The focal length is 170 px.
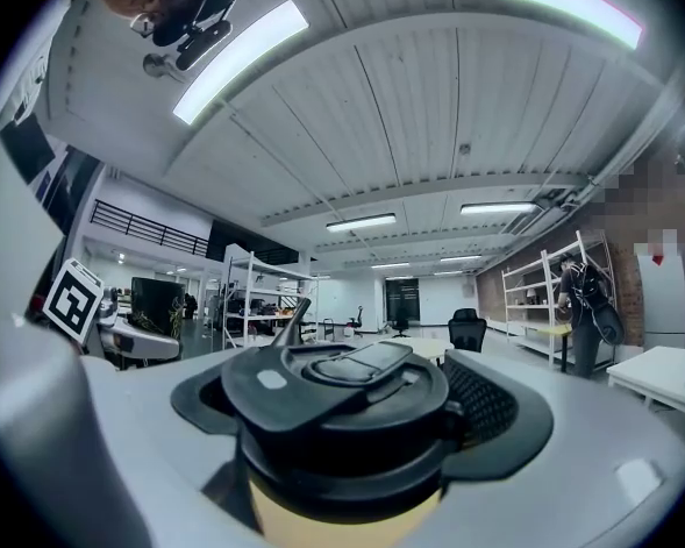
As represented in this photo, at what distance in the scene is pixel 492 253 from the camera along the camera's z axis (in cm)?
398.3

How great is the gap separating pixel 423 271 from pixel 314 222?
3353mm

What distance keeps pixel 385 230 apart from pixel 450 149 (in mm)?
2219

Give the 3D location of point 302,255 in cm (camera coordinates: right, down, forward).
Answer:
(-100.2, -46.8, 438.0)

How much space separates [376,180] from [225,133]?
6.065 ft

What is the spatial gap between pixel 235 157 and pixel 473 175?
2.962m

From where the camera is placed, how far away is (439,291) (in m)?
4.907

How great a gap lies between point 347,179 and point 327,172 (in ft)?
0.925

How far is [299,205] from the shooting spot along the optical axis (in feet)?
8.970

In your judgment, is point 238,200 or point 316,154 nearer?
point 316,154

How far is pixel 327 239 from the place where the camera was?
4132mm

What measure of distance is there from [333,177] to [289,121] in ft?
2.960

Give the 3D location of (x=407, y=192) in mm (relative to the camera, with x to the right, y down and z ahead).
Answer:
(850, -1071, 2086)

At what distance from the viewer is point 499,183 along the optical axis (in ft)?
5.194

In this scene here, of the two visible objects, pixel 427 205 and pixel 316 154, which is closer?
pixel 316 154

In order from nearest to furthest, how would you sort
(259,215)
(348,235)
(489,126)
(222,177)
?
(489,126) → (222,177) → (259,215) → (348,235)

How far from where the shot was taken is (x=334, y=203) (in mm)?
2531

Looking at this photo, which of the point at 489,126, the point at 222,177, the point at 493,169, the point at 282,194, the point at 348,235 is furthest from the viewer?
the point at 348,235

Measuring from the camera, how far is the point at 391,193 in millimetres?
2179

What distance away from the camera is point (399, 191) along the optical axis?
7.009 ft

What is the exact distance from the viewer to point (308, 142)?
5.069 feet

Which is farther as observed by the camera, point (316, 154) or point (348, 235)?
point (348, 235)

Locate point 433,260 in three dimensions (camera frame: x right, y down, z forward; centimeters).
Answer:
(251.3, -37.8, 450.6)
